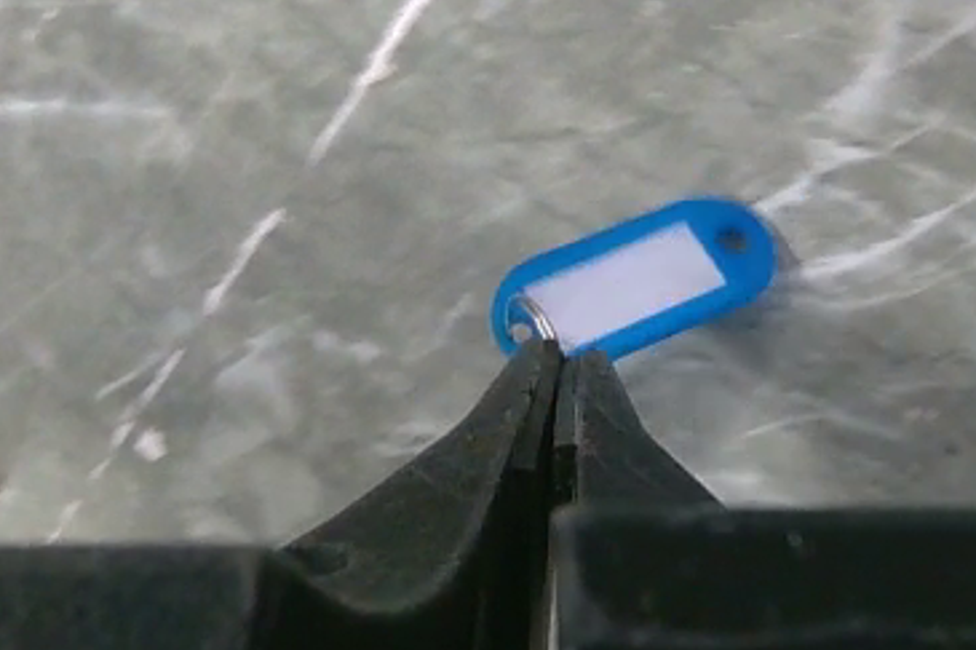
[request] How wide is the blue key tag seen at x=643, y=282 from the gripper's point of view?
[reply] Side to side, the width of the blue key tag seen at x=643, y=282 is about 2.1cm.
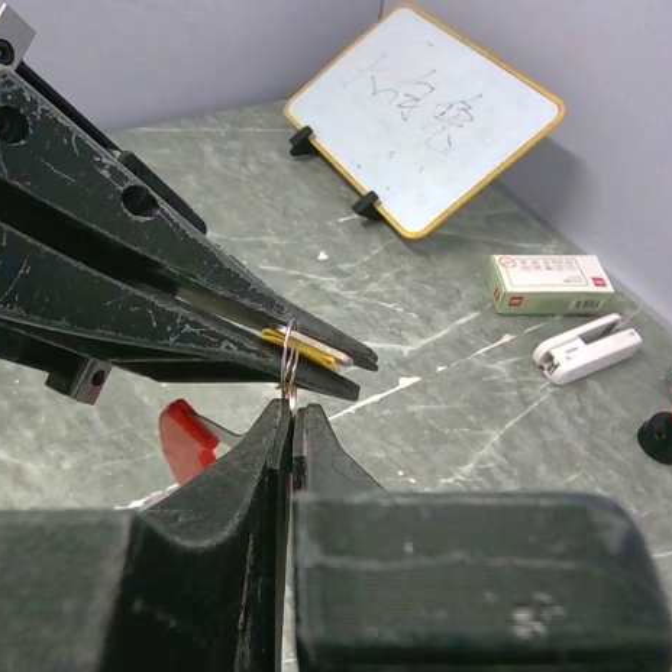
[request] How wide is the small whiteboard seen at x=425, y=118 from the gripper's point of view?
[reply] Side to side, the width of the small whiteboard seen at x=425, y=118 is about 21.2cm.
